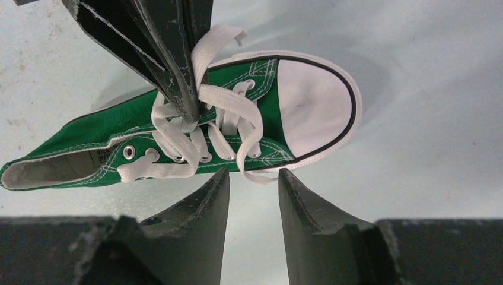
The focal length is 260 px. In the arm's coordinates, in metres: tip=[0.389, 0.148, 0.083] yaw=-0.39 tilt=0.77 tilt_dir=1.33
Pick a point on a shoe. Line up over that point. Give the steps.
Shoe: at (282, 98)
Going straight down, the gripper lands at: (260, 161)
Error right in the image ≈ 0.015 m
Error up in the image ≈ 0.044 m
Image right, in the arm's axes = (cos(yaw), sin(yaw)) = (cos(-0.39), sin(-0.39)) = (0.925, -0.380)
Image up, in the arm's axes = (-sin(yaw), cos(yaw)) = (0.380, 0.925)
Move = error right × image right + error up × image up = 0.015 × (0.925, -0.380) + 0.044 × (0.380, 0.925) = (0.031, 0.035) m
New position = tip + move = (0.389, 0.148) + (0.031, 0.035) = (0.420, 0.183) m
Distance to move = √(0.031² + 0.035²) = 0.047 m
Lined up before moving (within 0.02 m)? 0.047 ≥ 0.02, so no
